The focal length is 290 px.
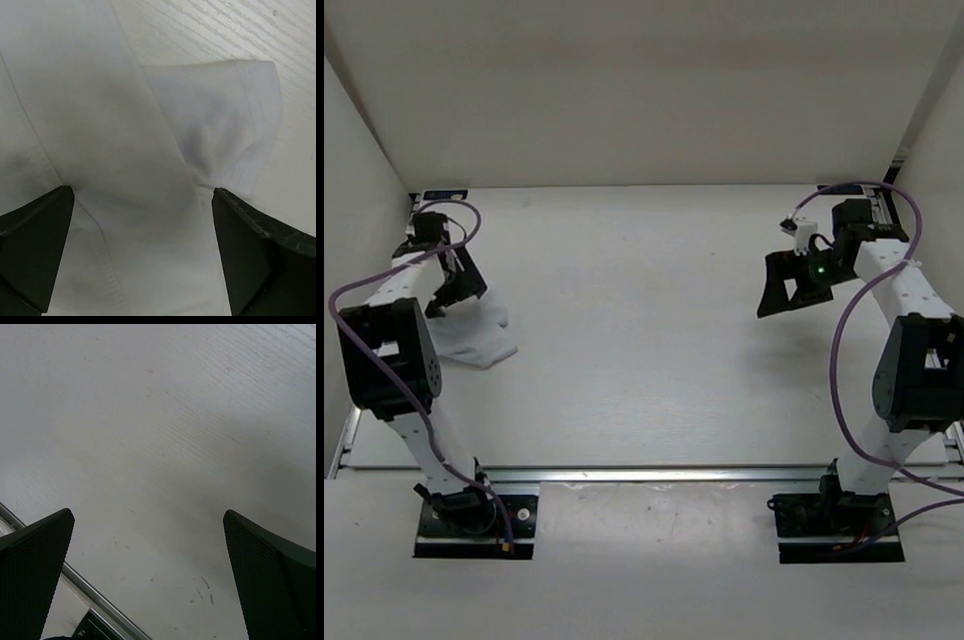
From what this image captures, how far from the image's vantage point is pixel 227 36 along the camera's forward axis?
16.7 cm

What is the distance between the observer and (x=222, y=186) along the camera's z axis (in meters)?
0.202

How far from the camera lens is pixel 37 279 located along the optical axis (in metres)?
0.105

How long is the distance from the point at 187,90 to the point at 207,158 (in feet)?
0.150

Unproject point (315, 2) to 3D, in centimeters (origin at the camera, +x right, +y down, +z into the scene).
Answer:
(8.7, -8.6, 16.2)

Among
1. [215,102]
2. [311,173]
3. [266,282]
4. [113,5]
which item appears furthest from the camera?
[311,173]

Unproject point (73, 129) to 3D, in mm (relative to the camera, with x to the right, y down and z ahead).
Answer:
(-53, -18, 181)

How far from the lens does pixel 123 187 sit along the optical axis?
0.189 meters

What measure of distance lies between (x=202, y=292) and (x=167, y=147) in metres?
0.130

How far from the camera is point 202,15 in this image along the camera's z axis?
0.162 metres

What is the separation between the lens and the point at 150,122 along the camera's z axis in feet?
0.594

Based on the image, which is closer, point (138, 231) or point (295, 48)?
point (295, 48)

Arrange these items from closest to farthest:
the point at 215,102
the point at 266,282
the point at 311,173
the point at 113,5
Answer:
the point at 266,282 < the point at 113,5 < the point at 215,102 < the point at 311,173

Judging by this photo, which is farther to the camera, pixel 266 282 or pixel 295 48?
pixel 295 48

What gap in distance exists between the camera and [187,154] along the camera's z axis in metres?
0.188

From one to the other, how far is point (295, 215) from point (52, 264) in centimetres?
17.1

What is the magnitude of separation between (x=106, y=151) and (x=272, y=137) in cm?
10.7

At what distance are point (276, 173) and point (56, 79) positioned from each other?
15.4 cm

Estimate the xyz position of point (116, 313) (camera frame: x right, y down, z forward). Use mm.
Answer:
(-35, 131, 241)

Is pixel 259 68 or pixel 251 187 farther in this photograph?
pixel 251 187

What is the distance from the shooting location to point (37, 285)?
105 millimetres

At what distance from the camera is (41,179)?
189 mm

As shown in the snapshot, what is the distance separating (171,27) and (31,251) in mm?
135
